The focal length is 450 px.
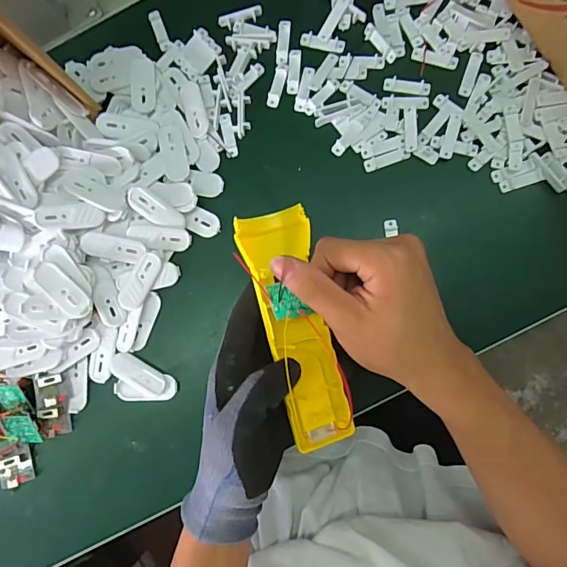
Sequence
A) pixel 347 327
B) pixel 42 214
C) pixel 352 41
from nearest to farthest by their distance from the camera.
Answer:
pixel 347 327 < pixel 42 214 < pixel 352 41

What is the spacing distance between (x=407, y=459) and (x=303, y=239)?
0.27m

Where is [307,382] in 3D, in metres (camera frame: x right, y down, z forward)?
(0.017, 0.068, 0.308)

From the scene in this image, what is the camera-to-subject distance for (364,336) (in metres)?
0.27

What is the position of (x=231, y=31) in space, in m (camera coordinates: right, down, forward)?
(-0.043, -0.209, 0.370)

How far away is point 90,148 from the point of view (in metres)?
0.34

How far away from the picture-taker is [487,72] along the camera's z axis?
1.148 ft

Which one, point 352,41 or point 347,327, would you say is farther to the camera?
point 352,41

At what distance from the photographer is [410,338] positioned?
10.53 inches

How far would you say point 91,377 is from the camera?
1.182ft

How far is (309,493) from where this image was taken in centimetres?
42.6

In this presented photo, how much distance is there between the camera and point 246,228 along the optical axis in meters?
0.29

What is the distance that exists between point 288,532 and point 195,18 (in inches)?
18.20

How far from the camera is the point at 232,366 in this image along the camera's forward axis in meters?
0.29

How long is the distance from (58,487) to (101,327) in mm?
133

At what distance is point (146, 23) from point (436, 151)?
0.26 m

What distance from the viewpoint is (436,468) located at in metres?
0.42

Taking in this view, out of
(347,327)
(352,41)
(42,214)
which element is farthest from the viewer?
(352,41)

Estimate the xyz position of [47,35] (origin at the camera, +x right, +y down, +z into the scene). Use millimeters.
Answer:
(-196, -207, 372)

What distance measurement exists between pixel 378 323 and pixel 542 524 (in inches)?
7.57

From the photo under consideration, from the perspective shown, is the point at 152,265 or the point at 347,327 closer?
the point at 347,327

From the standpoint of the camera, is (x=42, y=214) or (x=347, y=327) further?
(x=42, y=214)

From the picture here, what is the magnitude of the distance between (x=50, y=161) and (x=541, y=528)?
438 millimetres
